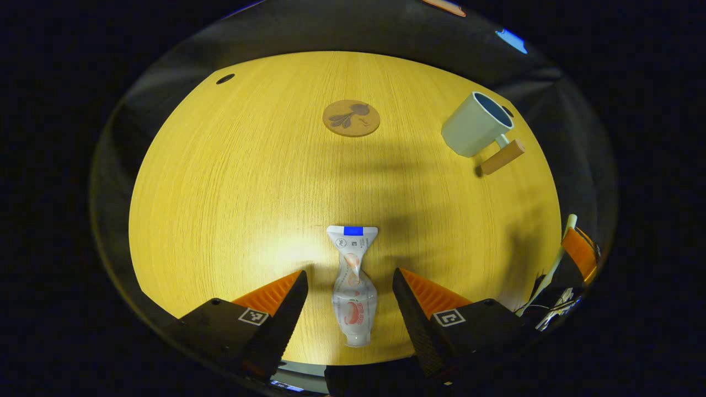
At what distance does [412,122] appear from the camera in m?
0.248

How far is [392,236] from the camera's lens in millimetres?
192

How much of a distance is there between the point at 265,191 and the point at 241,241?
7.2 cm

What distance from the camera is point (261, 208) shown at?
0.598 ft

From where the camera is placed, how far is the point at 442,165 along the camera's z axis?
231 mm

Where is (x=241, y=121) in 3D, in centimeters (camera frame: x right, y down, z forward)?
(-18.0, -14.9, 21.4)

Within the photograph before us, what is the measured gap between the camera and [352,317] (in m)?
0.131

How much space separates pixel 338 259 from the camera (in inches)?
6.40

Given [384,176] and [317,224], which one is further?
[384,176]

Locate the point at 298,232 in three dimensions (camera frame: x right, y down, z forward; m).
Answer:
(-0.058, 0.037, 0.180)

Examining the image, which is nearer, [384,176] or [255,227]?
[255,227]

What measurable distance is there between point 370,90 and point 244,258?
361 millimetres

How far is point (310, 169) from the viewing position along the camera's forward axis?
0.204 m

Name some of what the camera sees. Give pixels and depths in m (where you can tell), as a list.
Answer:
- toothpaste (353,286): 0.143 m
- round coaster (351,117): 0.235 m
- pale toothbrush (572,220)
- cup (475,124): 0.168 m
- wooden desktop (232,193): 0.182 m

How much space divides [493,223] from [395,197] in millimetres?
183

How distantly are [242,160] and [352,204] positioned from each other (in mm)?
161

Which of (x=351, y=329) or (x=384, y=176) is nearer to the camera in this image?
(x=351, y=329)

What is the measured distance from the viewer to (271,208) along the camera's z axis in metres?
0.184
